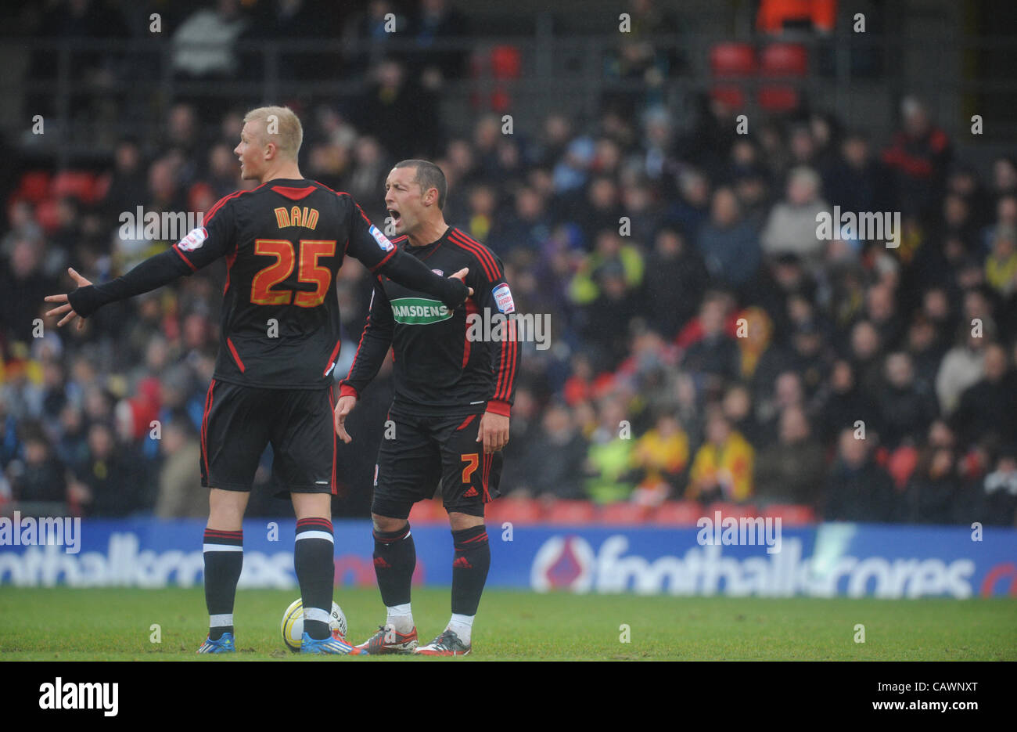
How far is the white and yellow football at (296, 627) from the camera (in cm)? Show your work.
Endpoints: (280, 624), (347, 624)
Real size ≈ 33.4 cm
Size in pixels = 347 − 280 = 67 px
Focal length ≈ 1370 px
Depth = focal length × real size ÷ size in pixels = 1370 × 33.4 ÷ 67 = 683.0 cm
